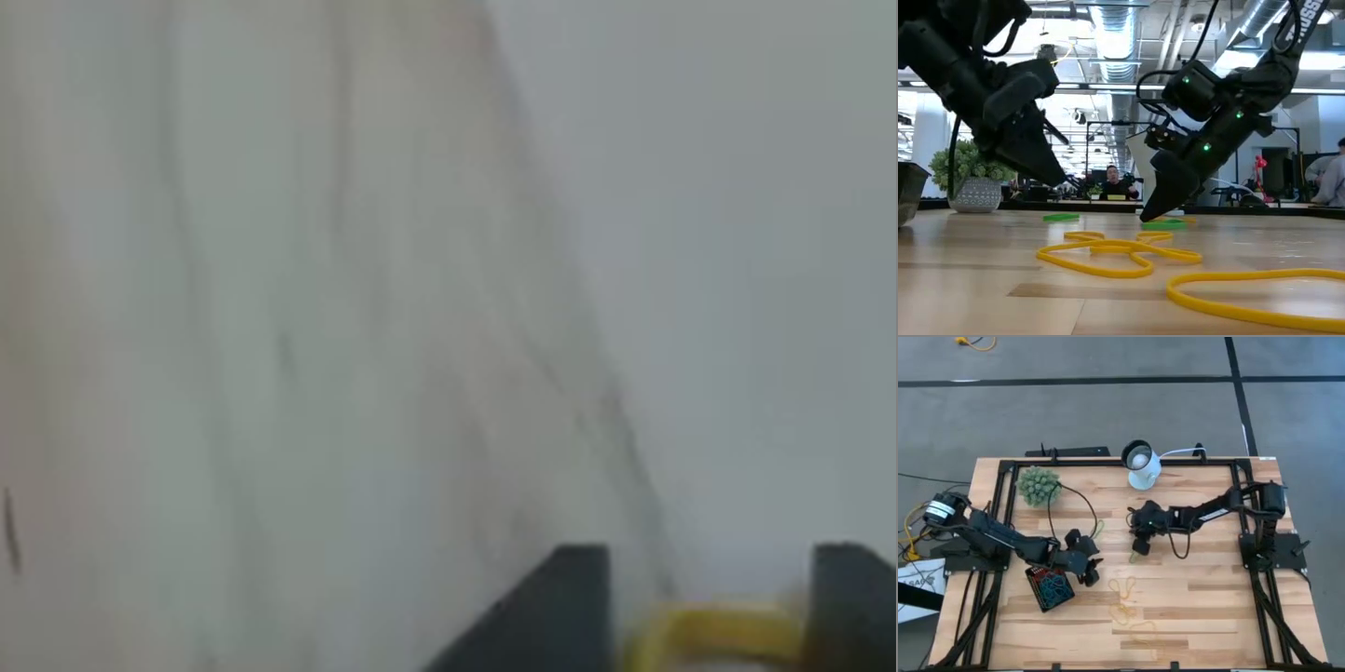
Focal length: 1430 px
How far away from the viewer does the spot at pixel 72,384 sit? In mm, please.
About 108mm from the camera.
What's the camera depth reading for the spot at pixel 692,283? In mm, please.
Roughly 103mm from the viewpoint.
Camera distance of the spot at pixel 739,187? In mm, please.
105mm.
Of the two, the spot at pixel 322,85 and the spot at pixel 880,656, which is closest to the camera?
The spot at pixel 880,656 is closer.
The spot at pixel 739,187 to the spot at pixel 72,384, how far? In mm, please.
roughly 52mm
I'd like the distance from the camera to the spot at pixel 745,103. In mm, please.
Somewhere near 107mm.
So how far away from us is the spot at pixel 226,625 in this picture? In mm, please.
101mm, roughly.
